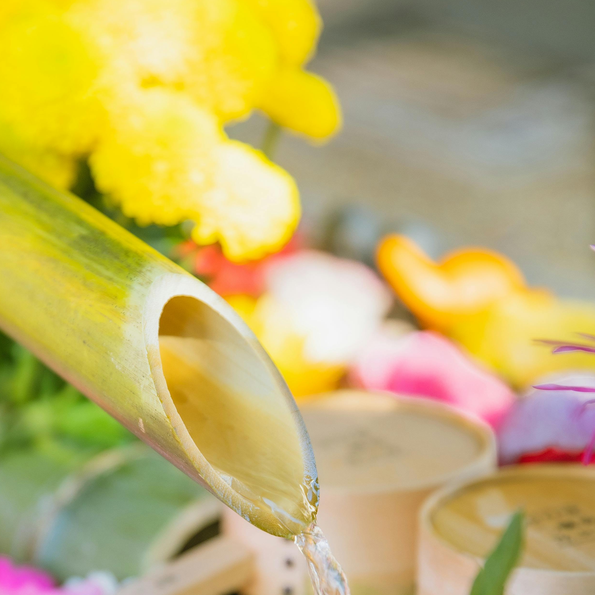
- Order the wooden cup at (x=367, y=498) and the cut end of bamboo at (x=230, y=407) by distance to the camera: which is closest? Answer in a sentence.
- Of the wooden cup at (x=367, y=498) and the cut end of bamboo at (x=230, y=407), nearest the camera position is the cut end of bamboo.
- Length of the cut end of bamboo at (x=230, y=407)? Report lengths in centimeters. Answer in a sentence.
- A ruler laid along the cut end of bamboo at (x=230, y=407) would read about 7.9 centimeters.
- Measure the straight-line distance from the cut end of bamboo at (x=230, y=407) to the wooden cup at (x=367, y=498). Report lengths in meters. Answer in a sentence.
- The vector from the cut end of bamboo at (x=230, y=407) to the wooden cup at (x=367, y=498) has a length of 0.101 meters.
